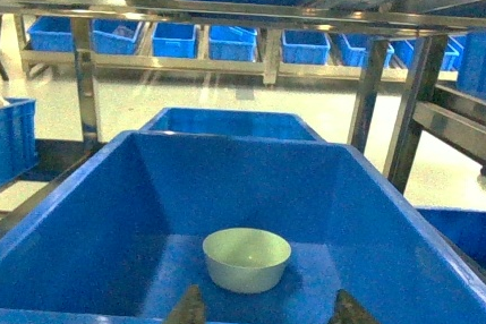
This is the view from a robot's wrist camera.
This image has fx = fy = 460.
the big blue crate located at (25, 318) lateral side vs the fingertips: Left
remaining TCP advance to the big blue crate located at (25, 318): 105 millimeters
